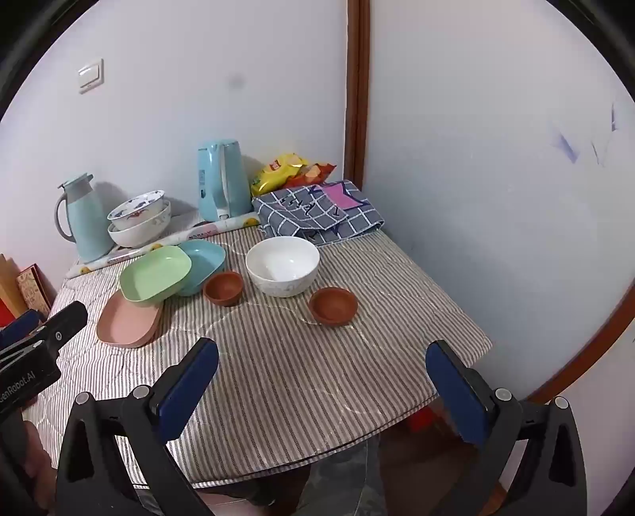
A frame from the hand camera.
[INFO] the white bowl near (281, 264) span across: 11.8 centimeters.
[INFO] straight-line distance the blue plate near (206, 255) to the pink plate near (124, 325): 22.6 centimeters.
